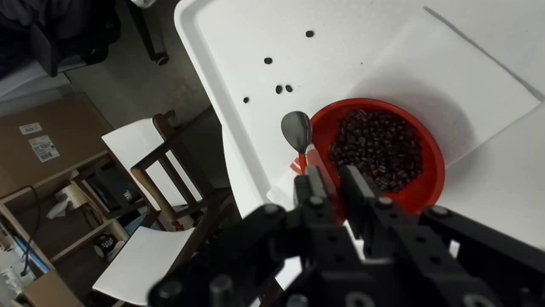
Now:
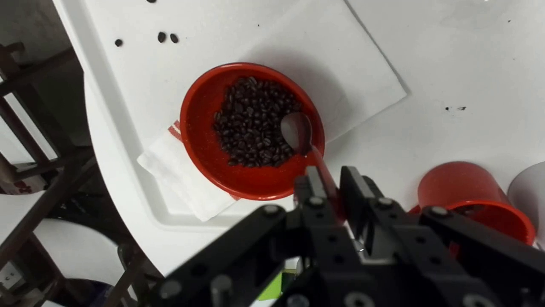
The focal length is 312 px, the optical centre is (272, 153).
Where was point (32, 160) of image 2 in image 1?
[185, 202]
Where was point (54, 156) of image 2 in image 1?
[200, 198]
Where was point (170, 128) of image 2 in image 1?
[292, 165]
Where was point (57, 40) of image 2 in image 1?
[197, 103]
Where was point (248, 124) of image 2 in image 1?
[362, 153]
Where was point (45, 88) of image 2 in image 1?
[190, 143]
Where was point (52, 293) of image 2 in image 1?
out of view
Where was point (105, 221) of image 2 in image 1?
hidden
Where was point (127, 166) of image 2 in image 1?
[258, 202]
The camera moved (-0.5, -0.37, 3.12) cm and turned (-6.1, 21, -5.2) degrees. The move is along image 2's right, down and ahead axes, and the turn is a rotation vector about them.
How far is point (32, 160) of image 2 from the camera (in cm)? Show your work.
Match in image 1: (185, 202)
Lens distortion: small
With the camera's turn undone = (185, 202) rotated by (6.1, -21, 5.2) degrees = (39, 159)
Disparity in x = 39 − 32 = 7 px, too small to triangulate
Estimated depth ≈ 94.1 cm
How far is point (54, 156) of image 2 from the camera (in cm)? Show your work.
Match in image 1: (200, 198)
Lens distortion: small
With the camera's turn undone = (200, 198) rotated by (6.1, -21, 5.2) degrees = (60, 155)
Disparity in x = 60 − 54 = 6 px, too small to triangulate
Estimated depth ≈ 105.5 cm
